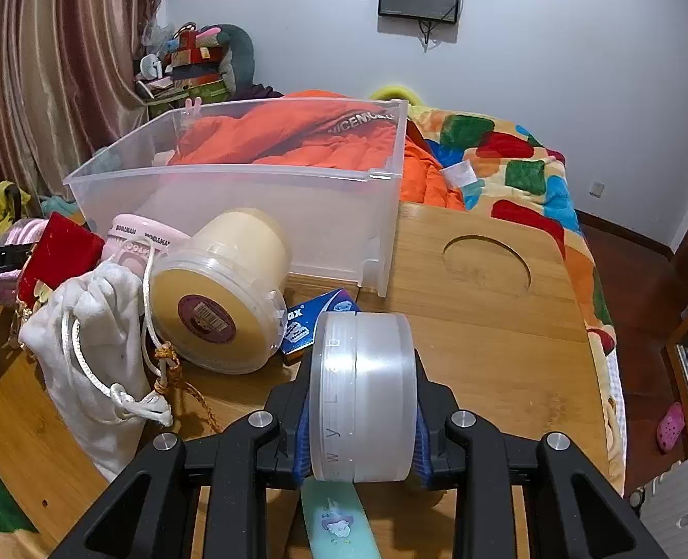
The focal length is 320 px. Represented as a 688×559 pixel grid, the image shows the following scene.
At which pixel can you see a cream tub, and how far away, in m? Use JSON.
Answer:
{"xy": [219, 290], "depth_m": 0.112}

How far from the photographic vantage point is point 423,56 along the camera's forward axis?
4.368 ft

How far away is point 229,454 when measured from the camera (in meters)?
0.063

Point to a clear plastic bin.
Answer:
(329, 218)

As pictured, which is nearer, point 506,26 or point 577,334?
point 577,334

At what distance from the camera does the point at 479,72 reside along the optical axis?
4.226ft

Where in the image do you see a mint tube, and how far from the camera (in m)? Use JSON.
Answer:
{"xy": [348, 541], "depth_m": 0.087}

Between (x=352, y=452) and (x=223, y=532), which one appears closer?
(x=223, y=532)

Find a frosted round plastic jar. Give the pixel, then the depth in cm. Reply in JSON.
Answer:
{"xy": [363, 392], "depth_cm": 8.2}

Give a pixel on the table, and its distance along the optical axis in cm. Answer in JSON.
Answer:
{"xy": [491, 331], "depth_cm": 17.3}

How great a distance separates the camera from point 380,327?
0.099 meters

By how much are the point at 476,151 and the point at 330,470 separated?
0.824m

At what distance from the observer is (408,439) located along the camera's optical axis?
0.078m

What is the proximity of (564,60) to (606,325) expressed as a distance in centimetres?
157.5

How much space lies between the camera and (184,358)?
153 mm

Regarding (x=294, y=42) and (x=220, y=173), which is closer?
(x=220, y=173)

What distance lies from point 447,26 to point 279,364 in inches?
69.56

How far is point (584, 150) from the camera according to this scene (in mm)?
1323

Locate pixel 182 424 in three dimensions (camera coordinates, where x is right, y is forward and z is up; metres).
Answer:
(-0.079, 0.128, -0.070)

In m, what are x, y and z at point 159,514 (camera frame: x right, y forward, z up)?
(-0.038, 0.042, -0.047)

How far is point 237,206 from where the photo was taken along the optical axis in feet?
0.536
